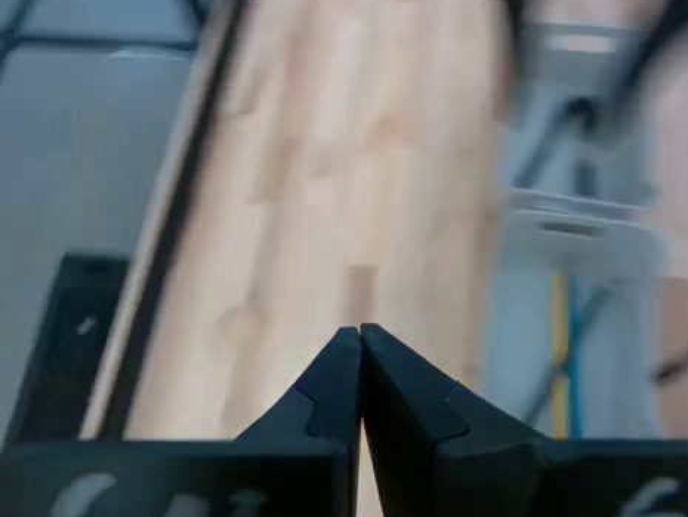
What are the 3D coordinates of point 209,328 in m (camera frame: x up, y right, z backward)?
(-0.074, -0.143, -0.499)

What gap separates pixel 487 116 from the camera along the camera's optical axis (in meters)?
0.56

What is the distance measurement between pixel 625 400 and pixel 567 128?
292 mm

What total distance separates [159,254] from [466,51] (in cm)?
44.0

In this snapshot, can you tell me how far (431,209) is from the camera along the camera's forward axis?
528 mm

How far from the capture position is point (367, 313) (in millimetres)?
493

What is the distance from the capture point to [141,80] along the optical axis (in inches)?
68.51

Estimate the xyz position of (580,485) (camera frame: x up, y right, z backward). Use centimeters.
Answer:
(-1.7, 1.8, -3.7)

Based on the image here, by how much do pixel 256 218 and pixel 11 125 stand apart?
173.4 cm

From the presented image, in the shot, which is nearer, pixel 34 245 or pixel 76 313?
pixel 76 313

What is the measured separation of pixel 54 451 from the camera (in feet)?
0.11

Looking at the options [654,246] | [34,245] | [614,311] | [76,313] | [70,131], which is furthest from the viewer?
[70,131]

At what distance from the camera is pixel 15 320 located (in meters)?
1.44

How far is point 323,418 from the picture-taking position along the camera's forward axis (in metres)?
0.06

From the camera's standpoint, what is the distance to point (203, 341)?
1.622 ft

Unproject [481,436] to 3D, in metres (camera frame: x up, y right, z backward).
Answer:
(-0.022, 0.017, -0.060)

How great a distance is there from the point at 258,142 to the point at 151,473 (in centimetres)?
57.1

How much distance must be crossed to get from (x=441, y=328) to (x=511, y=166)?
19.6 centimetres

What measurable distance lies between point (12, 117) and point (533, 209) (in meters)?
2.01

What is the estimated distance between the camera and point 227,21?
25.06 inches

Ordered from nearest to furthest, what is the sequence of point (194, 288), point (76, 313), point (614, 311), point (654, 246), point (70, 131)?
point (654, 246) < point (614, 311) < point (194, 288) < point (76, 313) < point (70, 131)

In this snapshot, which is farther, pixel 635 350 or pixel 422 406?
pixel 635 350
